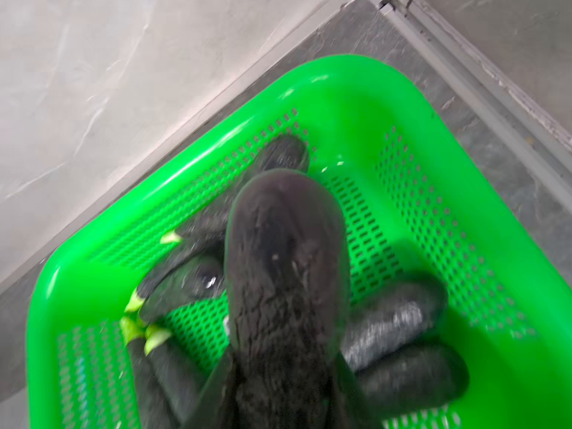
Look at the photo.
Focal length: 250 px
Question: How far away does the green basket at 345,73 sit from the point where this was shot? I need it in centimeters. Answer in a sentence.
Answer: The green basket at 345,73 is at a depth of 16.6 centimeters.

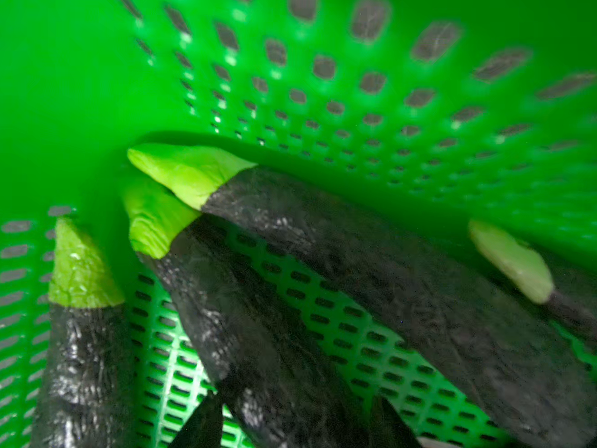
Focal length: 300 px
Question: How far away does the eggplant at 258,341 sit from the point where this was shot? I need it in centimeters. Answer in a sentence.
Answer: The eggplant at 258,341 is at a depth of 8.7 centimeters.

